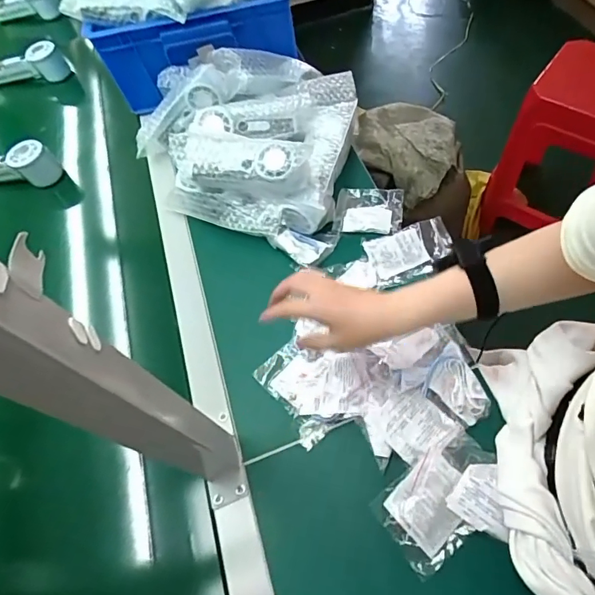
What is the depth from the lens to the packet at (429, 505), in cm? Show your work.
Opposite edges: (490, 453), (398, 545)
Physical size across the view ≈ 13.9 cm
Size in the image = √((490 − 398)² + (545 − 453)²) = 130 px
Focal length ≈ 460 px
Distance = focal length × physical size / size in the image = 460 × 13.9 / 130 = 49.2 cm
